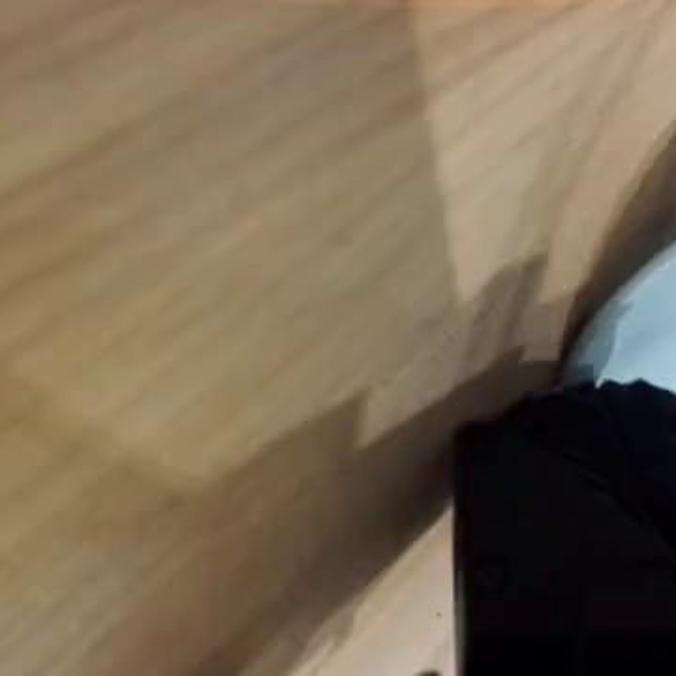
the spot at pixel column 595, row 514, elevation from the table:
1.5 inches
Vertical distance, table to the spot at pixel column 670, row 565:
2.0 inches
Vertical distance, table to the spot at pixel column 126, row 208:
0.0 inches
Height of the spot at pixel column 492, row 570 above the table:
1.2 inches
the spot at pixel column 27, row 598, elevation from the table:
0.0 inches
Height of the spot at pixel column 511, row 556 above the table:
1.2 inches
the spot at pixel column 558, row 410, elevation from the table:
0.7 inches
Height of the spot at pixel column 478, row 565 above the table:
1.1 inches
